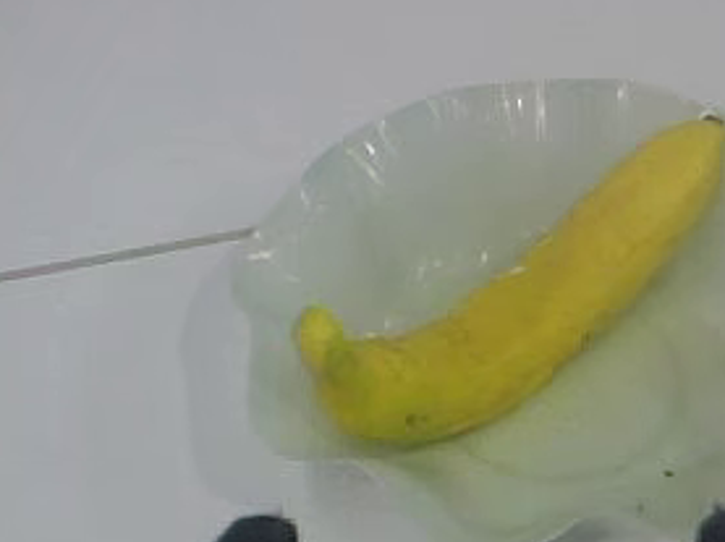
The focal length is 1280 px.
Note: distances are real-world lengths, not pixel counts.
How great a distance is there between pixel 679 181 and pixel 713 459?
3.95 inches

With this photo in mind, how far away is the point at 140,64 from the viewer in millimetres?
626

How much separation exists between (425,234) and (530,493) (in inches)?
4.53

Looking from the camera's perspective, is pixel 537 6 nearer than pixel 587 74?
No

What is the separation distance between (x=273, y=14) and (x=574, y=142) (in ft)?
0.698

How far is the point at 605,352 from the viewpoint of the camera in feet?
1.539

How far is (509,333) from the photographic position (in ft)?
1.446

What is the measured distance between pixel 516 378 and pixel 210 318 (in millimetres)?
131

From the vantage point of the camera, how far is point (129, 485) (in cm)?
45.5

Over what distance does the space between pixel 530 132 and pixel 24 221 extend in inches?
8.54

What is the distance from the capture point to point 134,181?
22.36 inches

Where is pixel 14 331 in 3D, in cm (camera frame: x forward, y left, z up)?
(51.1, 13.4, -2.3)

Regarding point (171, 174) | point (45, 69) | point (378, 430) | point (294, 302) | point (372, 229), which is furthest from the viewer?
point (45, 69)

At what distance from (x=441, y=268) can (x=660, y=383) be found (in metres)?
0.096

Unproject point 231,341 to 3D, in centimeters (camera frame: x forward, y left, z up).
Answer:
(49.7, 5.0, -2.7)

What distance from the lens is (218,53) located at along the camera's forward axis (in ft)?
2.059

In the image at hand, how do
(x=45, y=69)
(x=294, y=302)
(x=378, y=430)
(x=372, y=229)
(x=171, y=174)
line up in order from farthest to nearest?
(x=45, y=69) → (x=171, y=174) → (x=372, y=229) → (x=294, y=302) → (x=378, y=430)

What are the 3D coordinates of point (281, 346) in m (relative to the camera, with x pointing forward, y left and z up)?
(0.424, 0.026, -0.025)

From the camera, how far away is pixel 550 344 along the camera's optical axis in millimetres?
446

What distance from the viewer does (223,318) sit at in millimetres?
506

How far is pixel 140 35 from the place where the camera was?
0.643m

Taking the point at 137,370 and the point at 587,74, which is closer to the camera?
the point at 137,370

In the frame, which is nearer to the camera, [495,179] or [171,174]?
[495,179]
